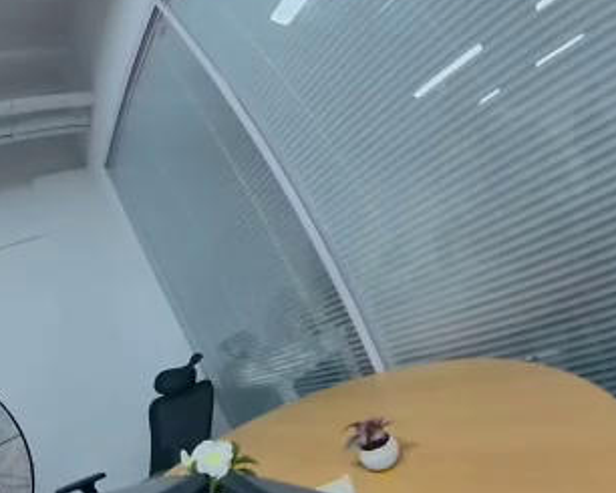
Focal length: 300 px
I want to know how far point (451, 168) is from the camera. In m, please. Its depth is about 0.694 meters.
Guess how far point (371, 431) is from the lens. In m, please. It's about 0.409 meters away.
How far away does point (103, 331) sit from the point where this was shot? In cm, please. About 140.1 centimeters.
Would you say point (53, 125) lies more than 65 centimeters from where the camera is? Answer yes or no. yes
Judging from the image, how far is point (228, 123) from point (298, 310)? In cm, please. About 70.1 centimeters.
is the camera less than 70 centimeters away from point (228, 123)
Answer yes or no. no
